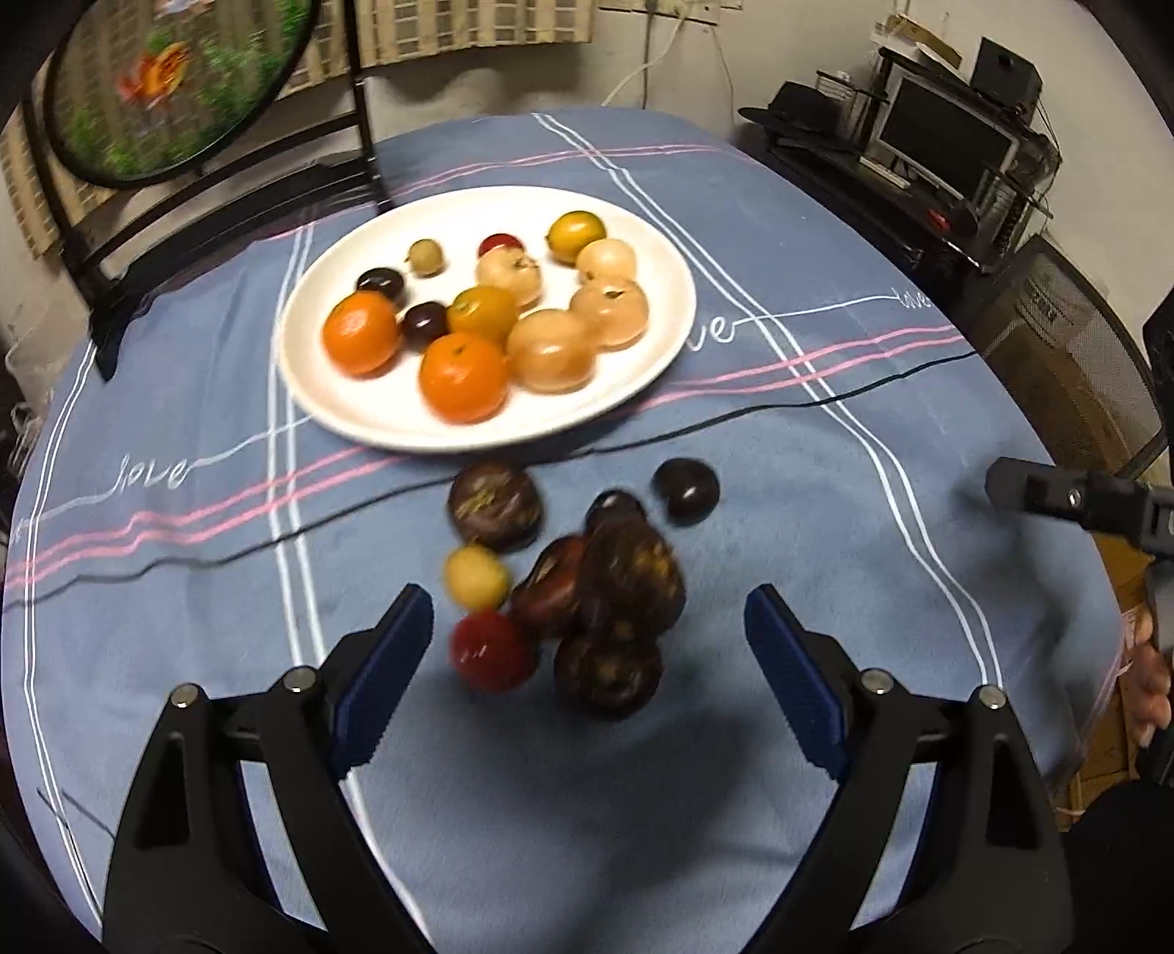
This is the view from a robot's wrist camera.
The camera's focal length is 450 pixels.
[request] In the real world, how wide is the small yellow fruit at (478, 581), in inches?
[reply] 1
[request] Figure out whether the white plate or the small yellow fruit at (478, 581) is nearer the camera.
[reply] small yellow fruit
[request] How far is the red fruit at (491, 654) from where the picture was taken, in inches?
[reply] 6
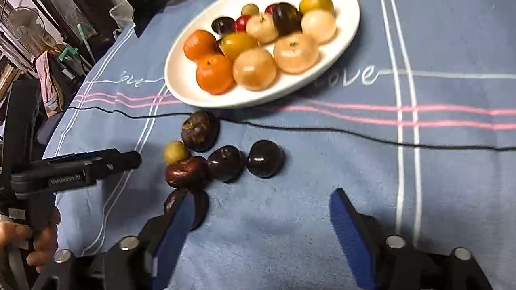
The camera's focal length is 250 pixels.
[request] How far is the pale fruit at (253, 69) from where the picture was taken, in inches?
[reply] 9
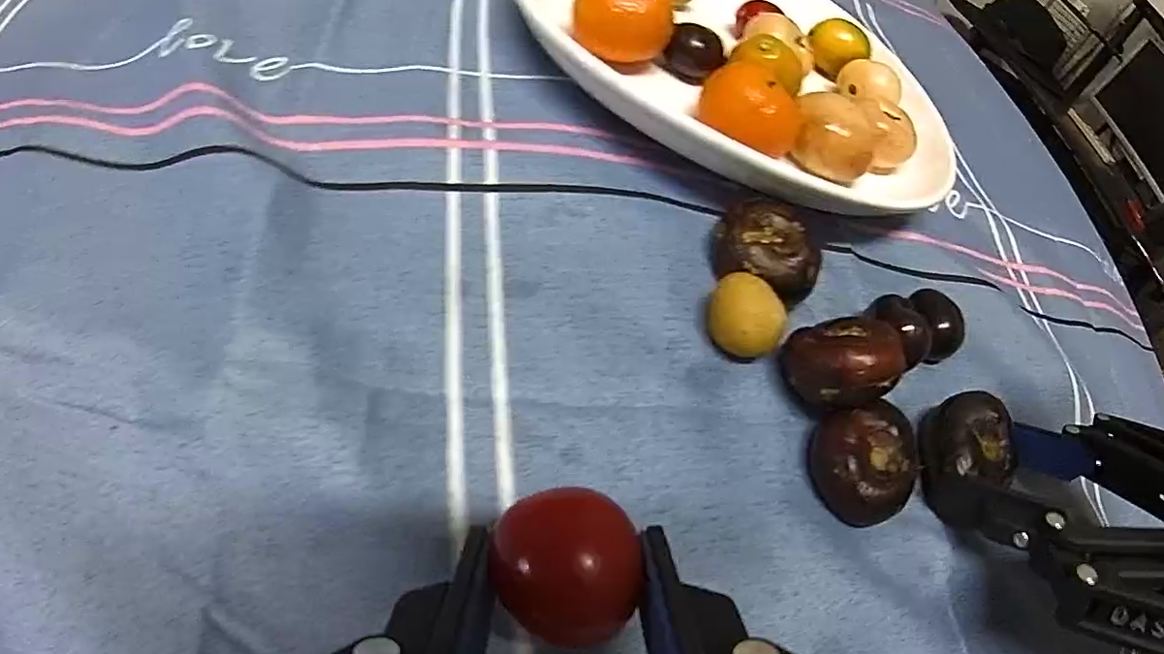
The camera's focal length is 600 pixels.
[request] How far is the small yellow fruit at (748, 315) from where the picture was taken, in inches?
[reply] 7
